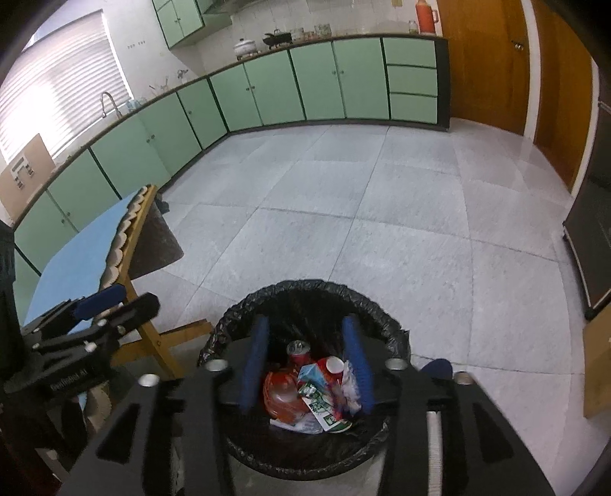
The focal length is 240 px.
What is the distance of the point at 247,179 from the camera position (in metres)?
1.36

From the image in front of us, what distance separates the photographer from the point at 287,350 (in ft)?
1.63

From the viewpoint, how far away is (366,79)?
1289 mm

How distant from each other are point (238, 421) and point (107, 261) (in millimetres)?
343

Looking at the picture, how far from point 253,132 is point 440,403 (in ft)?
8.04

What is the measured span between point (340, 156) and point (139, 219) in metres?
1.22

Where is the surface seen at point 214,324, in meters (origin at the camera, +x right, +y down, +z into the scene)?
(-0.317, 0.222, 0.752)

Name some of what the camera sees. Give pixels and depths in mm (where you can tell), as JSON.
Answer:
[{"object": "blue scalloped cover", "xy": [76, 260]}, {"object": "black liner", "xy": [306, 285], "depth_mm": 412}, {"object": "red cup", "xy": [333, 365], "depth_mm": 486}, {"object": "green-and-white wrapper", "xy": [325, 414], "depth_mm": 410}, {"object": "red can", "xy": [299, 350], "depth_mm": 494}]

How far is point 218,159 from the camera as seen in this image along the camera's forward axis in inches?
70.11

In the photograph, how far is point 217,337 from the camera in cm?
38.2

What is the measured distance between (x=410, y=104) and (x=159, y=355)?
6.335 ft

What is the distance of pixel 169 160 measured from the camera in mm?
1611

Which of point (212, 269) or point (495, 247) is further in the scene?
point (212, 269)

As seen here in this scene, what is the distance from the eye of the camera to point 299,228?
0.96 metres

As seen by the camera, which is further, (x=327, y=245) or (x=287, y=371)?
(x=327, y=245)

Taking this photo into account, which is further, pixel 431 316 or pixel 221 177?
pixel 221 177

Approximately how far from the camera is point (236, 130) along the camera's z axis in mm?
2093

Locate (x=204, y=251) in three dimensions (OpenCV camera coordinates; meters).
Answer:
(-0.469, -0.041, 1.017)
